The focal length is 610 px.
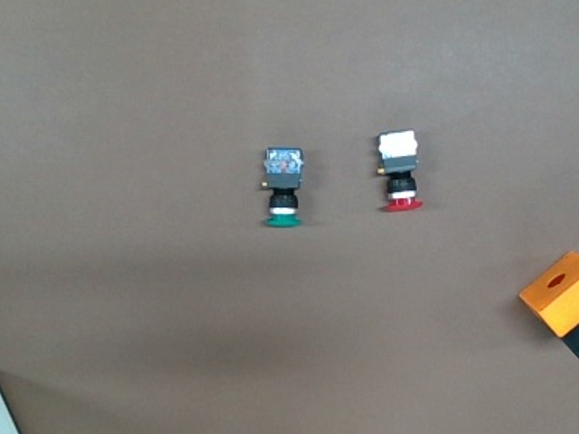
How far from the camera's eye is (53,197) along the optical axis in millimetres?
659

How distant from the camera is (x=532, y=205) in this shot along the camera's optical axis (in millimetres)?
608

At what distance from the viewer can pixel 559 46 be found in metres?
0.589

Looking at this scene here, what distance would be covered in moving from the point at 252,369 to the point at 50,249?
25.3 centimetres

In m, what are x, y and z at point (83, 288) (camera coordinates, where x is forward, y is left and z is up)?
(0.667, 0.223, -0.078)

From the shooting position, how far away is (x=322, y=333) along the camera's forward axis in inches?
25.47

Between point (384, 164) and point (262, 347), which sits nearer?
point (384, 164)

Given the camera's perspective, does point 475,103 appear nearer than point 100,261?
Yes

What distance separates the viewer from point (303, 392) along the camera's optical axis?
657mm

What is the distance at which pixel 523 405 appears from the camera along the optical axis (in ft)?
2.078

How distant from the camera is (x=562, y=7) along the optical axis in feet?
1.917

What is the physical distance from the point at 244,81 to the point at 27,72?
22.4 cm

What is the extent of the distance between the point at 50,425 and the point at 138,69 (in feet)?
1.344

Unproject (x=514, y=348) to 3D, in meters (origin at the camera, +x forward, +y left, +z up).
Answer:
(0.627, -0.242, -0.142)

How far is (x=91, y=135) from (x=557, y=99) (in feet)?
1.563

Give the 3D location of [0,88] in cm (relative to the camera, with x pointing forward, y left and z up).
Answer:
(65.0, 29.6, 13.1)

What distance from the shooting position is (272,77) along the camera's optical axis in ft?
2.039

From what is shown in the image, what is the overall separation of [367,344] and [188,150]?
0.279 meters

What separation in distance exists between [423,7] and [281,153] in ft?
0.654

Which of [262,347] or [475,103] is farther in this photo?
[262,347]

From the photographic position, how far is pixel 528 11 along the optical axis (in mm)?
588
